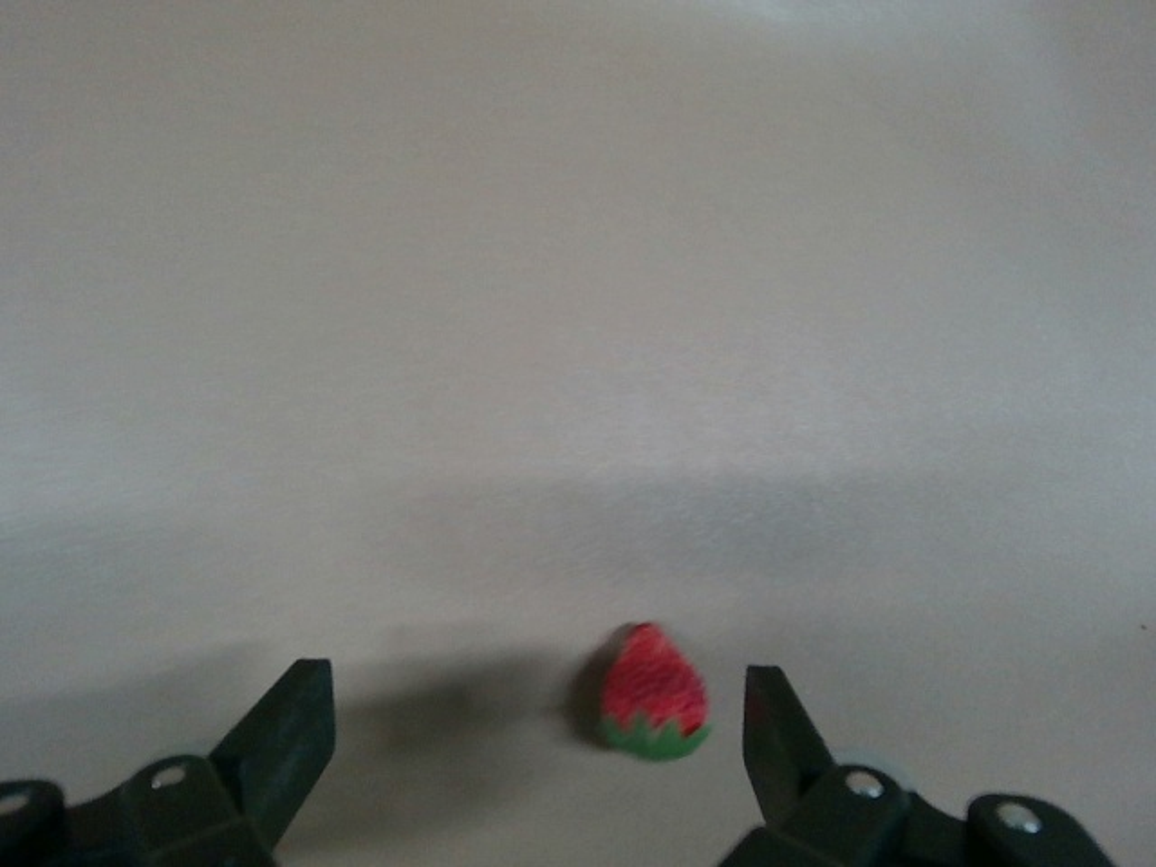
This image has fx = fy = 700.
1. Would you mind estimating how wide the red strawberry at (652,690) is?
2.8 centimetres
2. Find the depth of the red strawberry at (652,690).
19.4 centimetres
